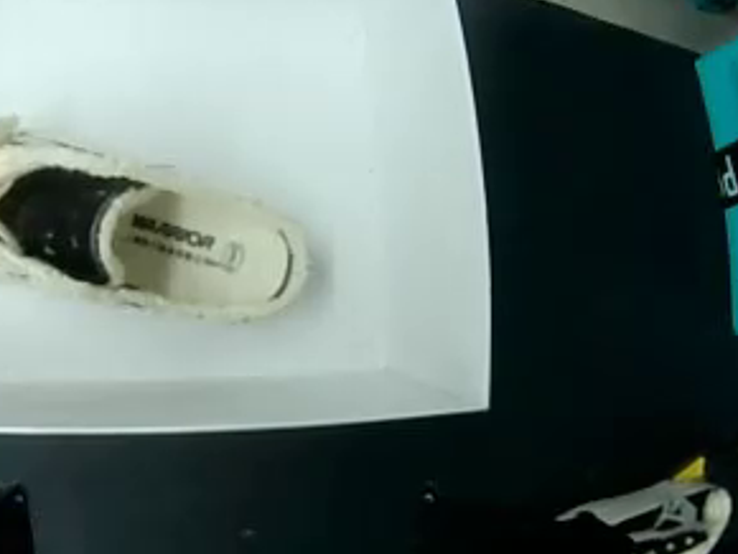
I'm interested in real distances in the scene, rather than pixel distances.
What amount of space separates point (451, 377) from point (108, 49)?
30.5cm

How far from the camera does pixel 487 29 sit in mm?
404

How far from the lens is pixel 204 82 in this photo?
33.6cm

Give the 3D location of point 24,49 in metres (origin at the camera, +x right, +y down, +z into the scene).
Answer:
(-0.232, -0.170, 0.301)

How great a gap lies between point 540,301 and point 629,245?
112 mm

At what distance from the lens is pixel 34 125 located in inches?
11.87

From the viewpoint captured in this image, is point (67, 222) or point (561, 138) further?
point (561, 138)

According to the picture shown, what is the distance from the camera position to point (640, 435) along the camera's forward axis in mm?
427

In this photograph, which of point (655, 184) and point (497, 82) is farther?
point (655, 184)

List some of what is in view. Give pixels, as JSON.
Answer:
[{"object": "box", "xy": [133, 400]}]

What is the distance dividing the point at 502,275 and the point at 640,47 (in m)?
0.300

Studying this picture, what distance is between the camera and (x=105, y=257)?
0.782ft

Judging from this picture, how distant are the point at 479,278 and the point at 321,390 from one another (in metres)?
0.111

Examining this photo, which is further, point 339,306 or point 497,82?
point 497,82

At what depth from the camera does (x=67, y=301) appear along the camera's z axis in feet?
0.995

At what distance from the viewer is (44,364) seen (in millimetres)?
297

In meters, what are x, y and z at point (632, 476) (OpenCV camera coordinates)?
(0.250, 0.169, 0.424)

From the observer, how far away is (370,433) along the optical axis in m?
0.356
